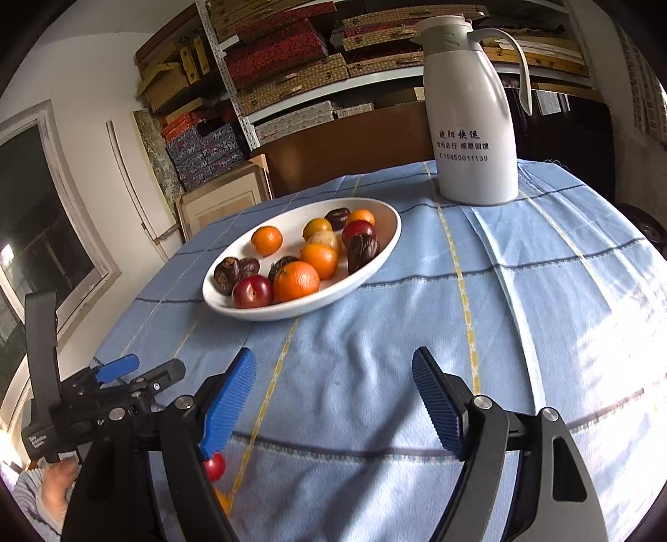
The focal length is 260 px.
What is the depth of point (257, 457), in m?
0.144
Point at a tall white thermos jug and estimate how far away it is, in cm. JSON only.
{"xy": [466, 102], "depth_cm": 24.2}
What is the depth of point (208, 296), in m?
0.269
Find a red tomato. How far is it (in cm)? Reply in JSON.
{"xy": [251, 292], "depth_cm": 22.7}
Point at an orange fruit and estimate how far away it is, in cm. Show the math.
Position in the image: (297, 279)
Edges: (273, 286), (317, 273)
Apparent size = sqrt((317 - 273)^2 + (286 - 273)^2) = 46 px
Actual size: about 4.1 cm
Distance = focal length * actual size / apparent size = 260 * 4.1 / 46 = 23.2 cm
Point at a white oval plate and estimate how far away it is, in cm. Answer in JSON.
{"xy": [290, 222], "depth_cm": 40.8}
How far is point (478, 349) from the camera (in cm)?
16.3
